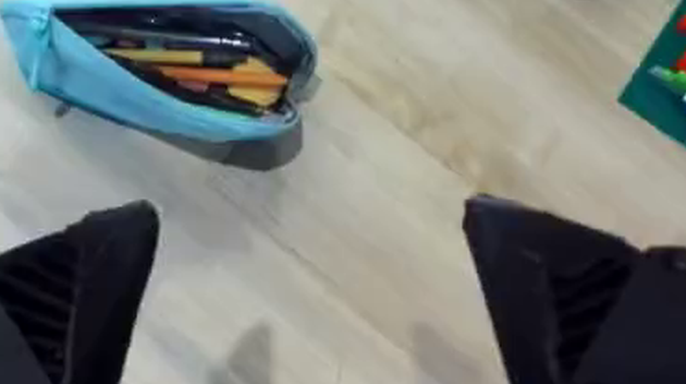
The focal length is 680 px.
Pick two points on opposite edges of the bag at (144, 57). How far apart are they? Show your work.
True size ≈ 21.9 cm
Edges: (11, 41), (308, 78)
Size in pixels = √((308 − 11)² + (78 − 41)²) = 299 px
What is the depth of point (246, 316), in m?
0.50
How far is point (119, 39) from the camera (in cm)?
51.5
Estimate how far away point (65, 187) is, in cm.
51.7
